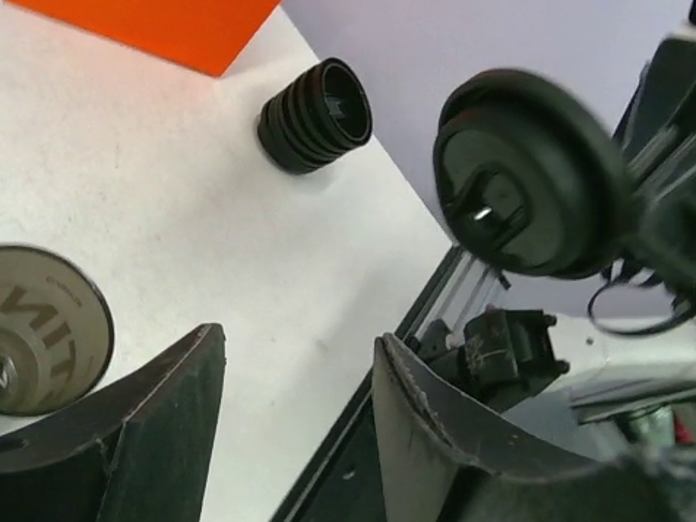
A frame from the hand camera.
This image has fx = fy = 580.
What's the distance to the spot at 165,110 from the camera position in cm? Close to 52.8 cm.
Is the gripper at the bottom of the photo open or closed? It is open.
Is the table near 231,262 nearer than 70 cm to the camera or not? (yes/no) yes
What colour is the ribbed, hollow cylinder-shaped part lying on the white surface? The ribbed part is black.
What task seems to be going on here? Possibly handling or sorting objects on a table
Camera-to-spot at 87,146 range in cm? Looks like 44.9 cm.
